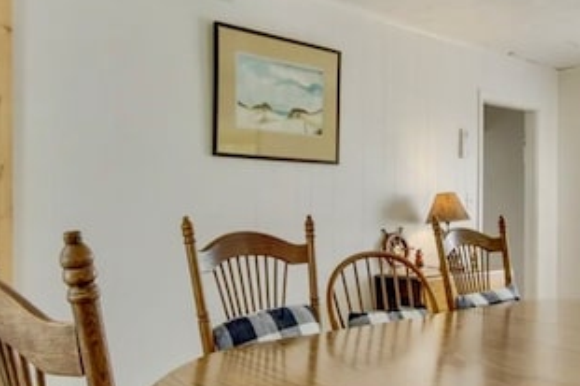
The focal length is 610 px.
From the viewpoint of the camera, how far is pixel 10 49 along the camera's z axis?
8.31 feet

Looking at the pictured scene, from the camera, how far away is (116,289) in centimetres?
278

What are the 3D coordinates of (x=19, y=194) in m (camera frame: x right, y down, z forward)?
(-1.03, 0.01, 2.55)

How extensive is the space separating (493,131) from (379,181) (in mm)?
2446

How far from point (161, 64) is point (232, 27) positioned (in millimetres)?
427

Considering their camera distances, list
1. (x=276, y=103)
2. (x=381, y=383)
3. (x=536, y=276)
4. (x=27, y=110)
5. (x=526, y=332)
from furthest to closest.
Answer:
(x=536, y=276) > (x=276, y=103) > (x=27, y=110) > (x=526, y=332) > (x=381, y=383)

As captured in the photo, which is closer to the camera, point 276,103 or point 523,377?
point 523,377

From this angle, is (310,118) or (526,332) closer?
(526,332)

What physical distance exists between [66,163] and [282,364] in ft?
5.26

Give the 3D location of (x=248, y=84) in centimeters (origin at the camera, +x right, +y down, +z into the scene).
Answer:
(-19, -54, 317)

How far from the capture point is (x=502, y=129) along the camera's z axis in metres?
5.62

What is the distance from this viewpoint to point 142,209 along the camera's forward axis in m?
2.86

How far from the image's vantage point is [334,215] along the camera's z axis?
11.5 ft

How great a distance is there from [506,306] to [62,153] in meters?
1.87

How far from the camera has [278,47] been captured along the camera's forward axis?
10.8 ft

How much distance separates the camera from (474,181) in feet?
14.2

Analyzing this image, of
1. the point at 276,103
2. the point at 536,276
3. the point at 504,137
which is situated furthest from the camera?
the point at 504,137

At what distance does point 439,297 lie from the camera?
11.4 feet

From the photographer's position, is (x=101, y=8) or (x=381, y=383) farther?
(x=101, y=8)

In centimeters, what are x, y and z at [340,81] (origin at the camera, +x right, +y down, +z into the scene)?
(30, -64, 356)

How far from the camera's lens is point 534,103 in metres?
4.77

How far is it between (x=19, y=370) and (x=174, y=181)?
2114 millimetres

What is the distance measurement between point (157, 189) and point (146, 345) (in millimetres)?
707
